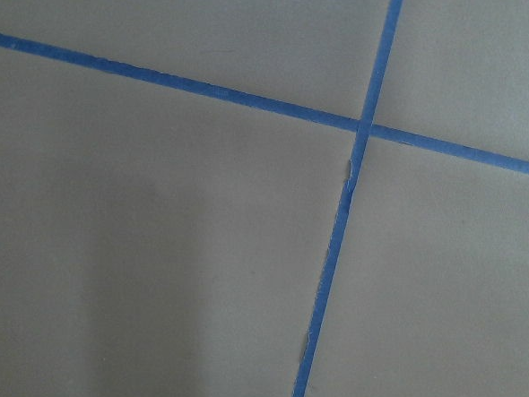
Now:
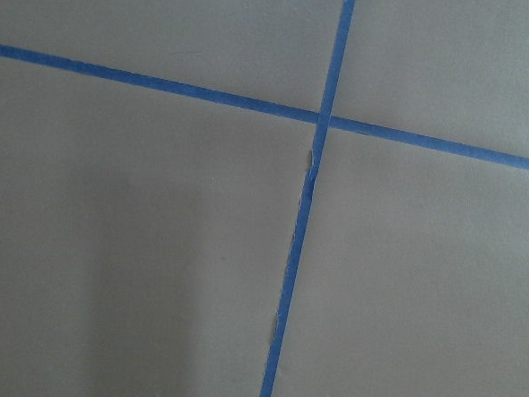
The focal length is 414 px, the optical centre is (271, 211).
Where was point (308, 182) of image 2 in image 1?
[346, 194]
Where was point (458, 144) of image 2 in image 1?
[506, 158]
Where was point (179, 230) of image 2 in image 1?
[207, 242]
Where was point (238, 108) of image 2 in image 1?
[274, 114]
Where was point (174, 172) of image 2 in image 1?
[203, 180]
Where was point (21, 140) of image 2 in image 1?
[39, 142]
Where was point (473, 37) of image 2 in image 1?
[528, 42]
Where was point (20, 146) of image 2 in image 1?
[38, 149]
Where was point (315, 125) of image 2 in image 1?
[355, 134]
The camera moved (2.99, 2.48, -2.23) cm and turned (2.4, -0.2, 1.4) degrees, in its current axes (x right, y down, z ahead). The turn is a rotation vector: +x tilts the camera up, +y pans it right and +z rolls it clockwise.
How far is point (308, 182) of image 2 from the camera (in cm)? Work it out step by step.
In image 1: (346, 194)
Lens distortion: small
With the camera's turn undone = (346, 194) rotated by (-2.4, 0.2, -1.4) degrees = (347, 210)
Shift in x = 347 - 308 = 39 px
Pixels from centre = 347 - 271 = 76 px
Depth = (focal length * move right - pixels from centre * move ahead) / shift = (414 * 2.99 - 76 * (-2.23)) / 39 = (1237.86 - (-169.48)) / 39 = 1407.34 / 39 = 36.1 cm
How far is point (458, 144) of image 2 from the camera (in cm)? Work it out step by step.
In image 1: (506, 158)
Lens distortion: small
With the camera's turn undone = (506, 158) rotated by (-2.4, 0.2, -1.4) degrees = (506, 170)
Shift in x = 506 - 458 = 48 px
Pixels from centre = 506 - 271 = 235 px
Depth = (focal length * move right - pixels from centre * move ahead) / shift = (414 * 2.99 - 235 * (-2.23)) / 48 = (1237.86 - (-524.05)) / 48 = 1761.91 / 48 = 36.7 cm
